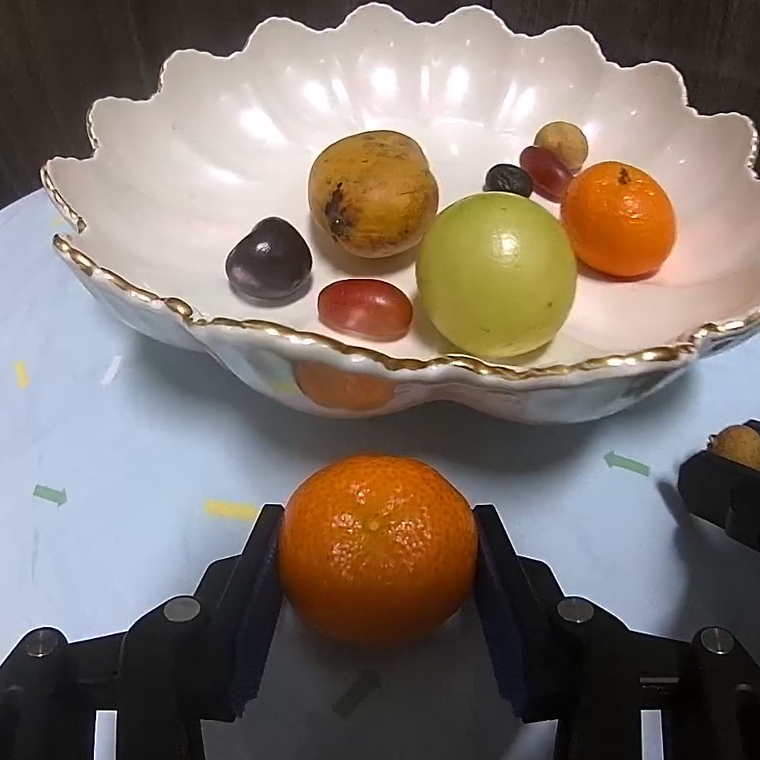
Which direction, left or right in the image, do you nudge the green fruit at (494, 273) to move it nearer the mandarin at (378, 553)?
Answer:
Left
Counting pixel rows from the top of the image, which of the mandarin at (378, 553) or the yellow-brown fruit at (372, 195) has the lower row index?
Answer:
The yellow-brown fruit
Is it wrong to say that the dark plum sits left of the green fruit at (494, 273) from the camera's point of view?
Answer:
No
